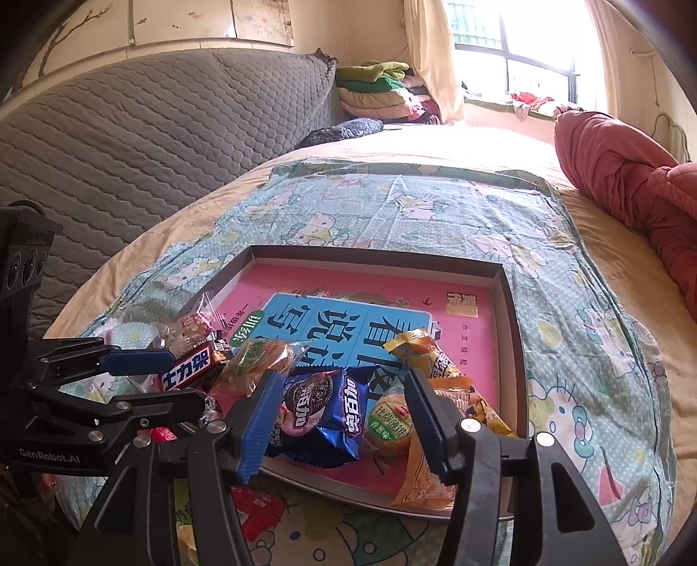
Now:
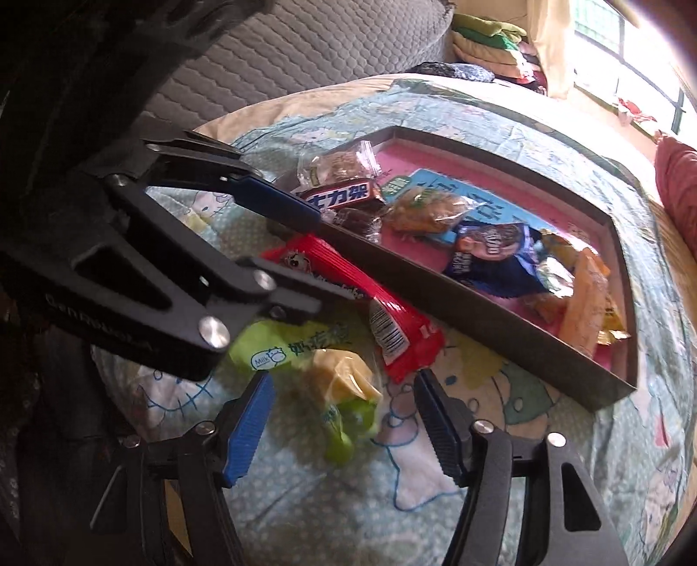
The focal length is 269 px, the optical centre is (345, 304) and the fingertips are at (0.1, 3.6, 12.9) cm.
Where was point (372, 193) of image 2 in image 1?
[212, 358]
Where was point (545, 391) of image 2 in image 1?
[403, 528]
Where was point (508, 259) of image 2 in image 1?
[311, 432]
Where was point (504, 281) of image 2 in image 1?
[322, 451]
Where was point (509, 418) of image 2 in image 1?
[358, 561]
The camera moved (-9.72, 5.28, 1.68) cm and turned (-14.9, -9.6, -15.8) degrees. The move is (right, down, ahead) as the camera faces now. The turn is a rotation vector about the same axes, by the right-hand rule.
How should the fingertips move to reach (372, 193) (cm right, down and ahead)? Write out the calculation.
Match in image 1: (212, 358)
Lens distortion: too large to triangulate
Depth ≈ 20.1 cm
Right of the camera ≈ 2.2 cm
Down from the camera ≈ -9.0 cm
From the fingertips = (right, down, depth) − fingertips = (2.2, -9.0, 20.1) − (0.1, 3.6, 12.9) = (2.1, -12.6, 7.2) cm
Between the fingers? no
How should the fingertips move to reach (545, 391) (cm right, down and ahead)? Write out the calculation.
Match in image 1: (403, 528)
Lens distortion: too large to triangulate
Depth ≈ 12.0 cm
Right of the camera ≈ 11.8 cm
Down from the camera ≈ 5.1 cm
From the fingertips = (right, down, depth) − fingertips = (11.8, 5.1, 12.0) − (0.1, 3.6, 12.9) = (11.7, 1.5, -0.9) cm
Between the fingers? no
